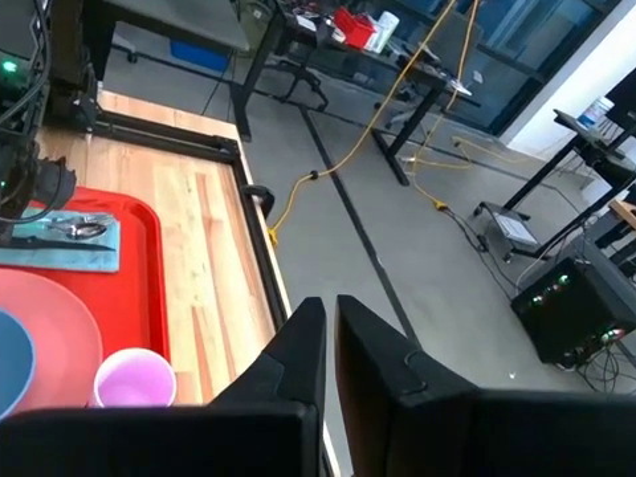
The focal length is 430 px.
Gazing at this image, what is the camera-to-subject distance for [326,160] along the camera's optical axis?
130.05 inches

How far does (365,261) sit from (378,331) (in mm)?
2545

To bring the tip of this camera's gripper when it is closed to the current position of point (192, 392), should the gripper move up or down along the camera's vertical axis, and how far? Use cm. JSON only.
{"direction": "down", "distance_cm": 19.0}

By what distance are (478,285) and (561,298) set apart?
49.8cm

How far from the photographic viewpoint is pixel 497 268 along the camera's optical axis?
3.403m

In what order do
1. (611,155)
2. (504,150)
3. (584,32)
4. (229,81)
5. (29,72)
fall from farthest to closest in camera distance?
1. (504,150)
2. (584,32)
3. (229,81)
4. (611,155)
5. (29,72)

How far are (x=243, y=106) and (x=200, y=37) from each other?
2.116 metres

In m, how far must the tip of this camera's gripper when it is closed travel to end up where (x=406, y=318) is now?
2.394

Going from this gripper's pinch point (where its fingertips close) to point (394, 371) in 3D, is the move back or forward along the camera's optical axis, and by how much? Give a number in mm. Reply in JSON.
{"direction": "back", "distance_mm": 43}

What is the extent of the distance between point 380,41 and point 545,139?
148.67 inches

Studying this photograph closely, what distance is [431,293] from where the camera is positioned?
107.13 inches

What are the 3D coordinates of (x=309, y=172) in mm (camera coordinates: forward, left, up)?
(3041, 66, 462)

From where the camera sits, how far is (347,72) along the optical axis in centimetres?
444.7

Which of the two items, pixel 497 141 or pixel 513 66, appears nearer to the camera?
pixel 513 66

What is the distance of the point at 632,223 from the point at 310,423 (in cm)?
322.6

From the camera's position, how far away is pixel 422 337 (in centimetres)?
237.5

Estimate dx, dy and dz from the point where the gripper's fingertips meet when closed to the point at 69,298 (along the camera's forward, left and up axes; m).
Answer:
(0.434, 0.331, -0.061)

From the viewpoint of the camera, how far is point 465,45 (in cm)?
311.0

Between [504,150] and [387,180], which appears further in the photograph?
[504,150]

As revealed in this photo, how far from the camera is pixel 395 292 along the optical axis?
2.542 m

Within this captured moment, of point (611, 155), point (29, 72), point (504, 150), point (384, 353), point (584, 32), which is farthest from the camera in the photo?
point (504, 150)

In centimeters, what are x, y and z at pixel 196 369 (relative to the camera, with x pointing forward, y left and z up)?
(59.3, 17.2, -18.4)

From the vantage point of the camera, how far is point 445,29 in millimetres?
3134

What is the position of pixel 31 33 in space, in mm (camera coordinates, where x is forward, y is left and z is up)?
(418, 295, 211)

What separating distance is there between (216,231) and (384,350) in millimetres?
765

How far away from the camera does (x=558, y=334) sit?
2749 millimetres

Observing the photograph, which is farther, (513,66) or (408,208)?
(513,66)
